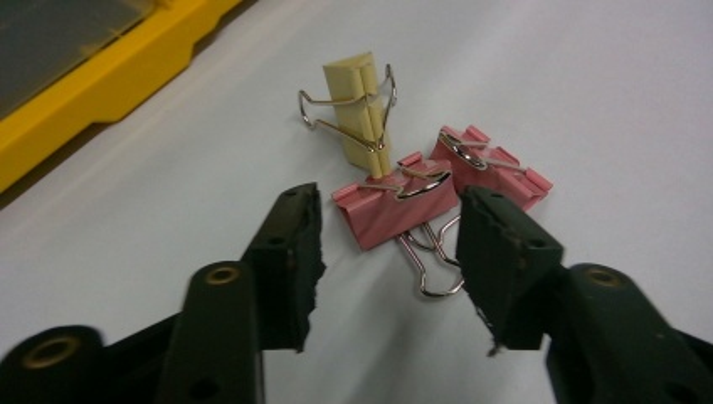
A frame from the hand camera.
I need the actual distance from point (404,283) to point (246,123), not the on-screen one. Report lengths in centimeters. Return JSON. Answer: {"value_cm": 11}
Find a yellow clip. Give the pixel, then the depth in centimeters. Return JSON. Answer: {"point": [357, 108], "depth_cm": 14}
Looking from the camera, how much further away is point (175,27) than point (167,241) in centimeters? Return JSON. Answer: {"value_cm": 3}
